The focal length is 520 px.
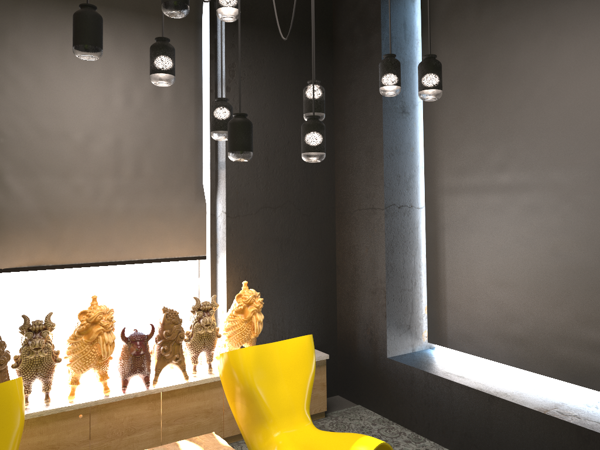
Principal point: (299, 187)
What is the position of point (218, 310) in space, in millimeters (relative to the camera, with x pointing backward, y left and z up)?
(-4343, 680, -1034)

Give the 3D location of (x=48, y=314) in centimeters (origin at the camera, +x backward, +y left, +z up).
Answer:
(-314, 152, -77)

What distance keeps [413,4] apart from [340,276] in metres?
2.51

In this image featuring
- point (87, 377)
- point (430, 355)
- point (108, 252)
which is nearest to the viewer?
point (87, 377)

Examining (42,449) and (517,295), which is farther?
(517,295)

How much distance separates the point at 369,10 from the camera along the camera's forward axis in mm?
4449

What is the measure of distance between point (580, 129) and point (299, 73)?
235 cm

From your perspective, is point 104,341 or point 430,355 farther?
point 430,355

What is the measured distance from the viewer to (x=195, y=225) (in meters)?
4.33

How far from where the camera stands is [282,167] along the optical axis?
455 cm

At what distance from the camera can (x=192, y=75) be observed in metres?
4.37

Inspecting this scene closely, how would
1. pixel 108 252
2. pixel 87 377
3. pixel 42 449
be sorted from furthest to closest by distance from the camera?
pixel 108 252
pixel 87 377
pixel 42 449

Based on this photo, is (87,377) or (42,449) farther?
(87,377)

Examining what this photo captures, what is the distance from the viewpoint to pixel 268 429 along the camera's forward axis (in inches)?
120

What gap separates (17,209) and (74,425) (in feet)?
4.90

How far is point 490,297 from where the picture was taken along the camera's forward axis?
389cm

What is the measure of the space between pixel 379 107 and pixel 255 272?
5.68ft

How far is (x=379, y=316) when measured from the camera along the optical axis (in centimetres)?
429

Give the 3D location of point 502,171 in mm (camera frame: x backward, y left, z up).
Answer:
(-3808, -1488, 114)

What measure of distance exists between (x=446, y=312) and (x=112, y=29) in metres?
3.50

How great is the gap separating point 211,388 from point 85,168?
1.87m

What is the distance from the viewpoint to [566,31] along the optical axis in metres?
3.40

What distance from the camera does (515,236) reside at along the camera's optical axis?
371 cm
